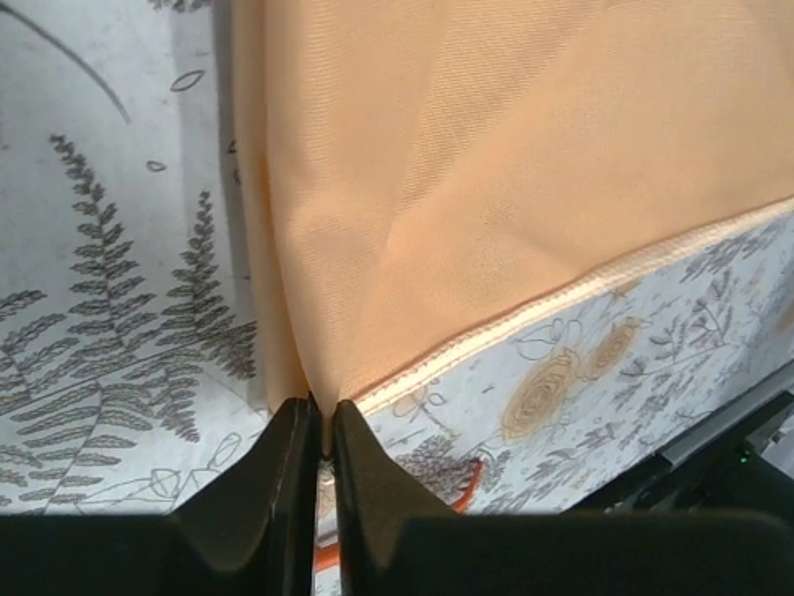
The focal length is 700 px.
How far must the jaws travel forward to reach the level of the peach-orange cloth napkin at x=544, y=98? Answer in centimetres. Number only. 6.1
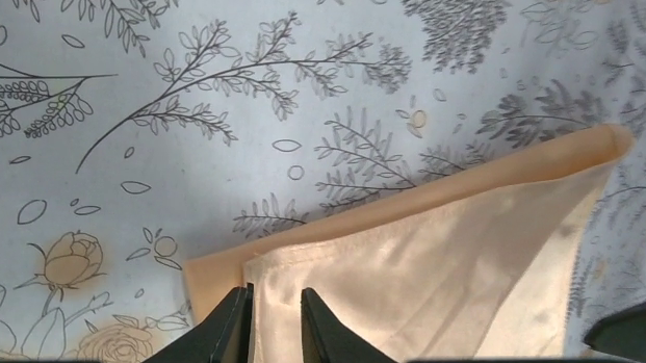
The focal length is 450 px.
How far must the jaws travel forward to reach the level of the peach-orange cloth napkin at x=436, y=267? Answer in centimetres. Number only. 4.9
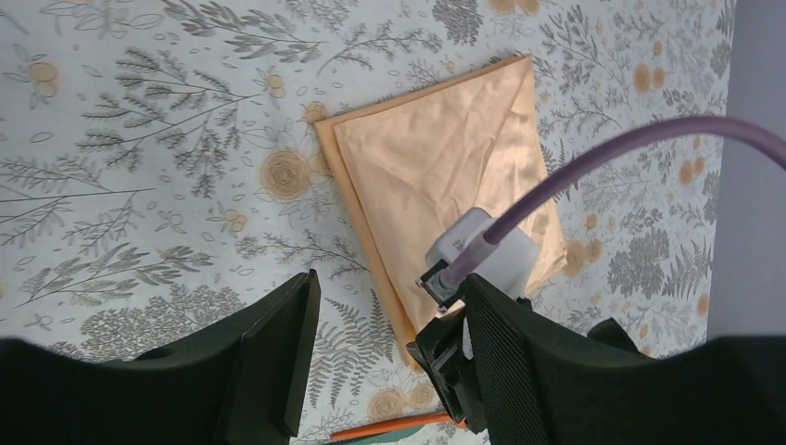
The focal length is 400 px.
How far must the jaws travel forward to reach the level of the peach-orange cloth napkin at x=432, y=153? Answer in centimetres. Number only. 21.3
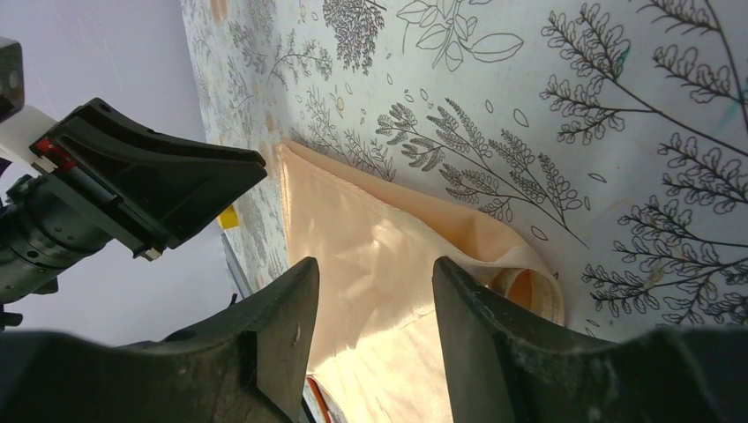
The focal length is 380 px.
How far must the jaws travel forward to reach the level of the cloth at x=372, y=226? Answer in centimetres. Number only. 4.7
